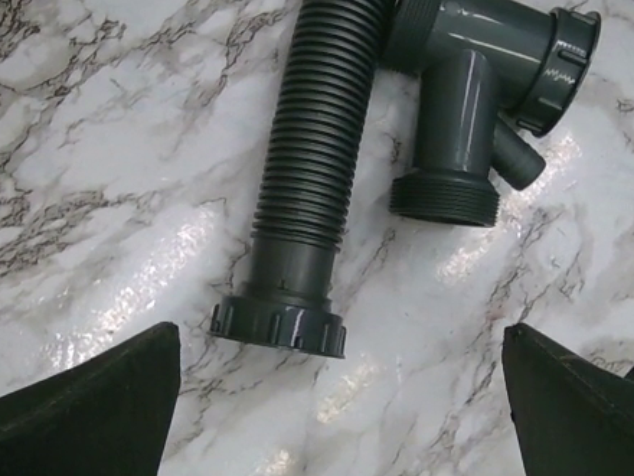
The picture puts the fitting at (484, 65) at a depth of 27.7 cm.
The camera sees the point at (451, 222) at a depth of 31.7 cm.
The camera sees the point at (529, 46) at a depth of 27.5 cm.
Measured from the camera, the point at (336, 456) is 31.8 cm away.
In camera coordinates, the point at (271, 267) has a depth of 26.6 cm.
The distance from the camera to the point at (192, 368) is 31.0 cm.
A string stretched from the point at (271, 267) to the fitting at (484, 65) would measure 14.4 cm.
Relative to the camera, the point at (176, 232) sits at a depth of 31.1 cm.
